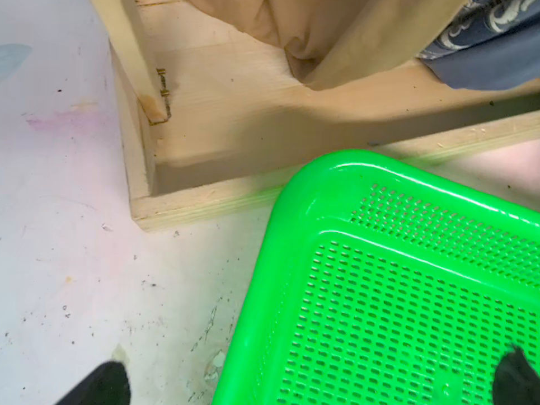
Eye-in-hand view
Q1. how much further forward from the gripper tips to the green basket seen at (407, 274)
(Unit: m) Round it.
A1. 0.20 m

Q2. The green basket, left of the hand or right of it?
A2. right

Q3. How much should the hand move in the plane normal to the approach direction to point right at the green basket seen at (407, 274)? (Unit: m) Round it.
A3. right by 0.09 m and down by 0.16 m

